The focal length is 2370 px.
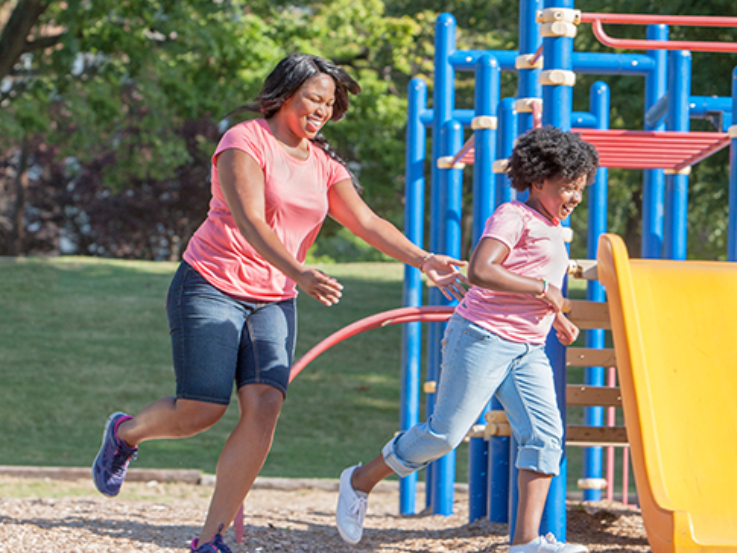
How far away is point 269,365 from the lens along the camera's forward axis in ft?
26.8

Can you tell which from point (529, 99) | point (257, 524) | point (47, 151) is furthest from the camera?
point (47, 151)

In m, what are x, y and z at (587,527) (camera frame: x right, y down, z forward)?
(1.03, 1.18, 11.17)

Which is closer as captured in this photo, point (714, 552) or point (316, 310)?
point (714, 552)

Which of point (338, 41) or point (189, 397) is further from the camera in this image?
point (338, 41)

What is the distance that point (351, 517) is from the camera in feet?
29.2

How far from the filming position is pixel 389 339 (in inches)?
1256

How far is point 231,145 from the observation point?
790 cm

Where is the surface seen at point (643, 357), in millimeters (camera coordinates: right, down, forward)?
(995, 294, 8589)

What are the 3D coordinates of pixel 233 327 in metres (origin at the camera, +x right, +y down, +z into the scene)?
(-0.46, 0.17, 8.05)

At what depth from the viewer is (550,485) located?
9096 mm

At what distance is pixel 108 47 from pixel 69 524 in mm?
24887

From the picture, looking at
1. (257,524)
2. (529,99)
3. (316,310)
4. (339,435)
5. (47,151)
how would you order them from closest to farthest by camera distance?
(529,99)
(257,524)
(339,435)
(316,310)
(47,151)

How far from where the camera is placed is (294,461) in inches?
806

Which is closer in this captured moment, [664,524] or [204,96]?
[664,524]

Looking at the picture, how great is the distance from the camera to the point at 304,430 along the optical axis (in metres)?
23.3

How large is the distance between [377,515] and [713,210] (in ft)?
92.4

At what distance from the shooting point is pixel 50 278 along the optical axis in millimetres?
38472

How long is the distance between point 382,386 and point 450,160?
48.4 feet

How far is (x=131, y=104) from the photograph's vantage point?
47222mm

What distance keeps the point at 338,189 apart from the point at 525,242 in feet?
2.55

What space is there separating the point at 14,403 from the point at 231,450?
16.5 metres

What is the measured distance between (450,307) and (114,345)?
20.5 meters
